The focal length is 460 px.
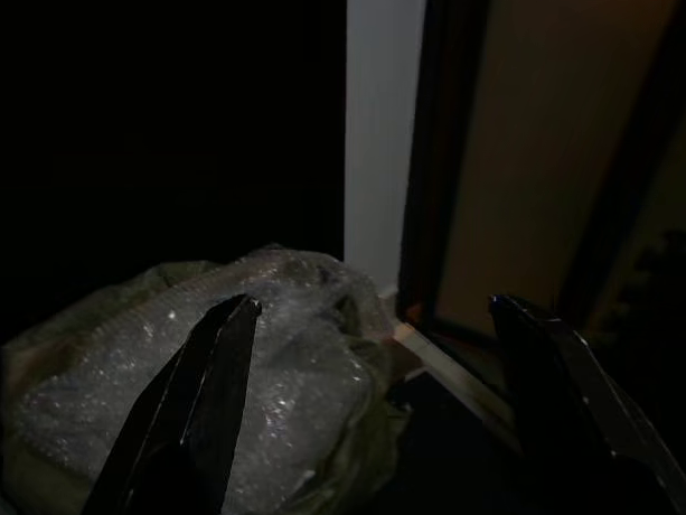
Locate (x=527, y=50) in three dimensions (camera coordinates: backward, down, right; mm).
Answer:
(-786, -360, 321)

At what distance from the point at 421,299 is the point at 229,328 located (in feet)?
3.305

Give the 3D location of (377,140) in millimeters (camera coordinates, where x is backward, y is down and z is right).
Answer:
(-892, -230, 68)

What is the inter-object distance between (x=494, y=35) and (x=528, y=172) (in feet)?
0.827

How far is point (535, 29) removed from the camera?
0.774 m

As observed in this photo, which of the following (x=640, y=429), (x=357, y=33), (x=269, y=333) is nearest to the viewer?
(x=640, y=429)

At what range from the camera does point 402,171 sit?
0.967 meters

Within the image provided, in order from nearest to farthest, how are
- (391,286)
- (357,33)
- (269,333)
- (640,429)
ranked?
1. (640,429)
2. (269,333)
3. (357,33)
4. (391,286)

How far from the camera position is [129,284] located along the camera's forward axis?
65.5 centimetres

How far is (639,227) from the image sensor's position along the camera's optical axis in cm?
79.5

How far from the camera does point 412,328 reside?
3.527ft

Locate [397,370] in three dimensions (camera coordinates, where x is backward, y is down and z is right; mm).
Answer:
(-925, 228, 112)

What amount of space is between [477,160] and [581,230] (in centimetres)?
23.1

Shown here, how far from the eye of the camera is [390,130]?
894mm

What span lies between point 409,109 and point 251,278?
49.6 centimetres

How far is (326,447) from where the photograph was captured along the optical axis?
0.506m

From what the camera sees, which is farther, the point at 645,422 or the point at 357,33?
the point at 357,33

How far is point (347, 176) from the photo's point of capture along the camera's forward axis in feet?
2.971

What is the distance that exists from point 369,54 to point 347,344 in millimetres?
517

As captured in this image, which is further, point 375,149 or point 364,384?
point 375,149

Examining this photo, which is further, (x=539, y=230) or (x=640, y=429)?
(x=539, y=230)

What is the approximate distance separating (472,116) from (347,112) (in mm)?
238

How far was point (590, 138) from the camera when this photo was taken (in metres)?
0.791
